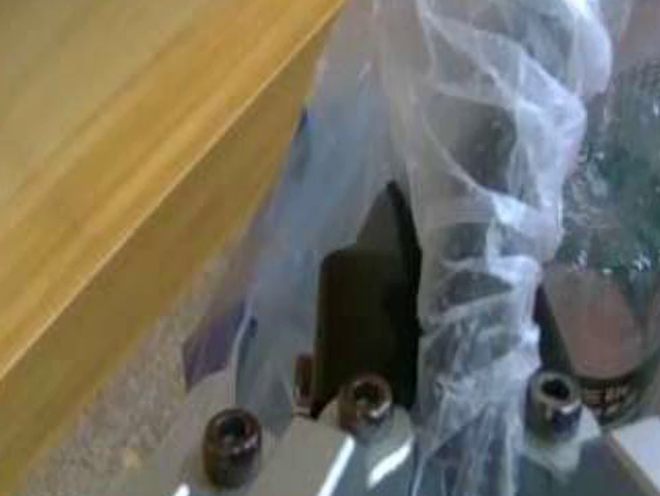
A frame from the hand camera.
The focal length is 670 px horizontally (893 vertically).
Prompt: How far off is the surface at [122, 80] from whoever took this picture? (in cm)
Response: roughly 40.6 centimeters

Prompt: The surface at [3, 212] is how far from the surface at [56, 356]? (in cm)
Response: roughly 6.7 centimeters

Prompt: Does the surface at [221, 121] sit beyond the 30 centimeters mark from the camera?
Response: yes

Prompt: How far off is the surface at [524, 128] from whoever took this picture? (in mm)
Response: roughly 108 millimeters

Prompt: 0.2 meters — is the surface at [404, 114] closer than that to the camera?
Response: yes

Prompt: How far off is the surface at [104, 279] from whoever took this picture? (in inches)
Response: roughly 14.8 inches

